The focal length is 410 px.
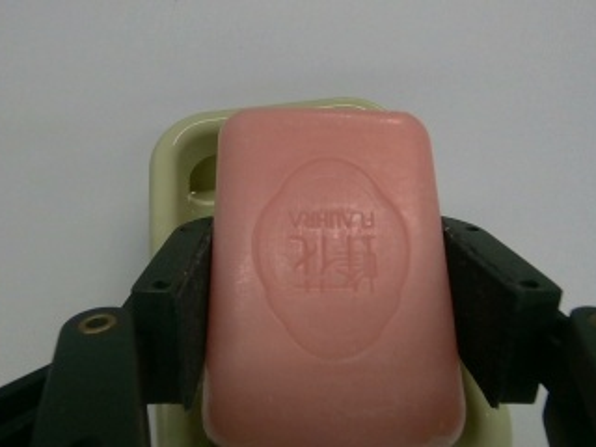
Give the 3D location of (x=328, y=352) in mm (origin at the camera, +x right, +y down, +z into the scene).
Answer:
(6, 24, 76)

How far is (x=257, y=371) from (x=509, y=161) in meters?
0.147

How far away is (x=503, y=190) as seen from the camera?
0.543 feet

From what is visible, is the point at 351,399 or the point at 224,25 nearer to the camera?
the point at 351,399

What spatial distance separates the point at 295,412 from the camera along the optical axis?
0.073m

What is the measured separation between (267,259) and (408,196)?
0.033m

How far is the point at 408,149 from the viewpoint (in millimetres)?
92

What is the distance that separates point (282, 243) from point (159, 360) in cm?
3.2

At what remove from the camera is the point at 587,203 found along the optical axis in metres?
0.165

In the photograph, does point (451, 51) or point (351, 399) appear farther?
point (451, 51)

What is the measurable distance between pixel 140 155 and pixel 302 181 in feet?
0.341

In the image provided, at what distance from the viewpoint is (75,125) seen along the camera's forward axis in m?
0.170

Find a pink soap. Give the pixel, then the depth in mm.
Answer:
[334,280], 80 mm

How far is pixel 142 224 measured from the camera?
15.1cm

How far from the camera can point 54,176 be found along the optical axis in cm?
15.8

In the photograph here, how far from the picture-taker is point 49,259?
14.3 cm

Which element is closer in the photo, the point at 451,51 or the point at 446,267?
the point at 446,267

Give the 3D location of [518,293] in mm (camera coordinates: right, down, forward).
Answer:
(37, 12, 69)
